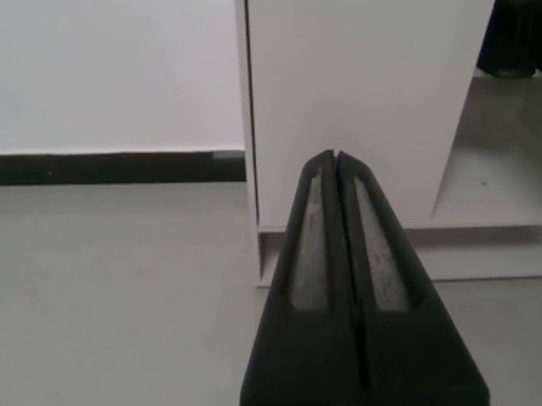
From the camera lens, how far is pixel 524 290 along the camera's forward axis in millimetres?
859

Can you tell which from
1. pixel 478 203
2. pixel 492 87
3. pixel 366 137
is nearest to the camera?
pixel 366 137

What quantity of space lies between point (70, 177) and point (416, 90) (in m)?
0.78

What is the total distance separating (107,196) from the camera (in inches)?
40.84

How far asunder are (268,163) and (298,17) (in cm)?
21.0

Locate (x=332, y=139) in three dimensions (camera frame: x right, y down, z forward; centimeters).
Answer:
(8.4, -8.6, 62.4)

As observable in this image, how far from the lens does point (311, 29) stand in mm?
517

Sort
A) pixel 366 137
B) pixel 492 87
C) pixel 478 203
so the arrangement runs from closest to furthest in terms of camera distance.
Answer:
pixel 366 137
pixel 478 203
pixel 492 87

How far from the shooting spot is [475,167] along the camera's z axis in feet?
2.77

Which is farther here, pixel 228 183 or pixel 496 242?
pixel 228 183

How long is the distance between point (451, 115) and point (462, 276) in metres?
0.38

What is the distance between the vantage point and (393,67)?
555 millimetres

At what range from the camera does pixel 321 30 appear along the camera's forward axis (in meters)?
0.52

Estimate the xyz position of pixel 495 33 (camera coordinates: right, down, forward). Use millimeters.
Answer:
(331, -250, 660)

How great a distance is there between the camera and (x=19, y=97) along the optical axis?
36.35 inches

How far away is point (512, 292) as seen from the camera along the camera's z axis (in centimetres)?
85.6

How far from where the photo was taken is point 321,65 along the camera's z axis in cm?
54.9

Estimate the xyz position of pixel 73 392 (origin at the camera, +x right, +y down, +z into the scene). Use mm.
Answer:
(-306, 295, 755)

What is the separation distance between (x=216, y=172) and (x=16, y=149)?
16.46 inches

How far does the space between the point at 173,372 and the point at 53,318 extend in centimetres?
24.3

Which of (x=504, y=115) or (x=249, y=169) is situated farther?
(x=504, y=115)

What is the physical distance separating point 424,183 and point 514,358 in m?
0.35
